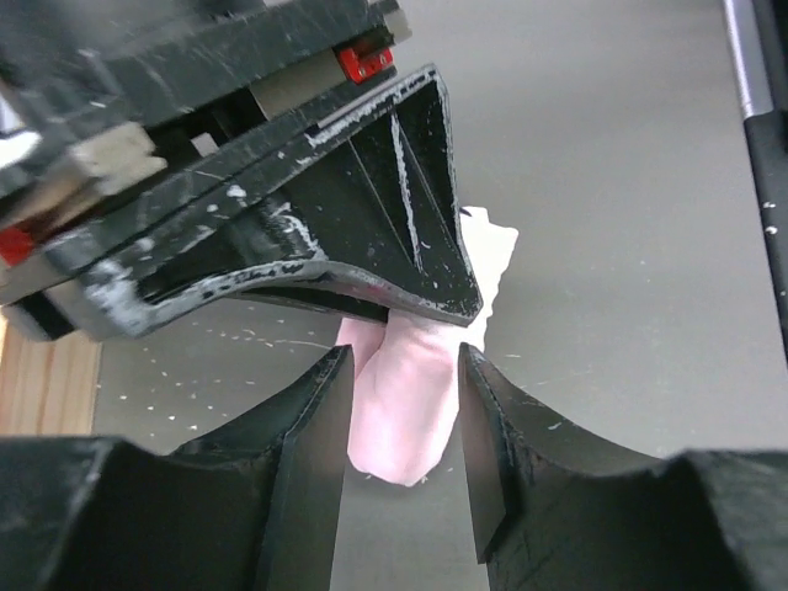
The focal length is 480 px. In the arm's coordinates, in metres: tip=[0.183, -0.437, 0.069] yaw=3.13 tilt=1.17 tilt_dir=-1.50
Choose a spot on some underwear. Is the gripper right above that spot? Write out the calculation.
Underwear: pixel (400, 419)
Where the gripper would land: (410, 363)
Offset right in the picture ~ -0.005 m
Offset up in the picture ~ -0.018 m
Picture right, in the arm's axes = (cos(yaw), sin(yaw)) = (cos(3.13), sin(3.13)) = (-1.000, 0.012)
Picture up, in the arm's axes = (-sin(yaw), cos(yaw)) = (-0.012, -1.000)
Move = offset right * picture right + offset up * picture up = -0.005 * (-1.000, 0.012) + (-0.018) * (-0.012, -1.000) = (0.005, 0.018) m
Goal = tip + move = (0.183, -0.437) + (0.005, 0.018) = (0.188, -0.419) m
Length of the move = sqrt(0.005**2 + 0.018**2) = 0.019 m
Lined up (within 0.02 m)? 0.019 < 0.02, so yes
